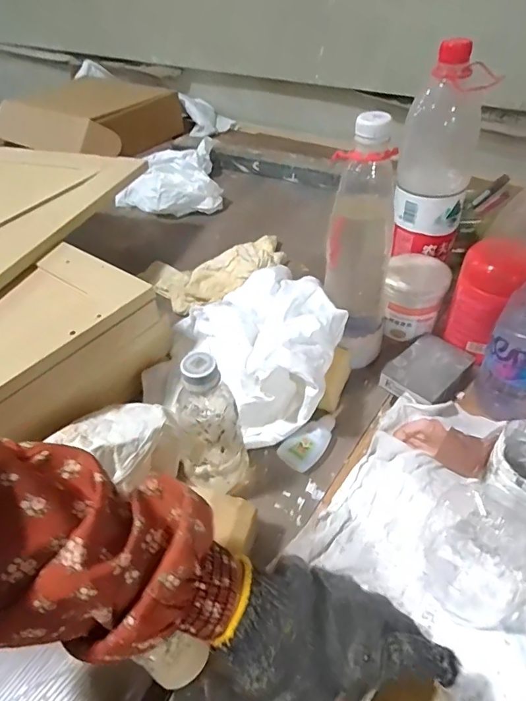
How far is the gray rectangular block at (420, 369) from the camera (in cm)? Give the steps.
Edges: (442, 339), (397, 397)
Physical size ≈ 8.8 cm
Size in the image = √((442 − 397)² + (397 − 339)²) = 73 px
Focal length ≈ 460 px
Depth = focal length × physical size / size in the image = 460 × 8.8 / 73 = 55.5 cm
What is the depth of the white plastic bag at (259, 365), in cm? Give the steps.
Edges: (225, 295), (303, 426)
Physical size ≈ 18.0 cm
Size in the image = √((303 − 225)² + (426 − 295)²) = 152 px
Depth = focal length × physical size / size in the image = 460 × 18.0 / 152 = 54.5 cm
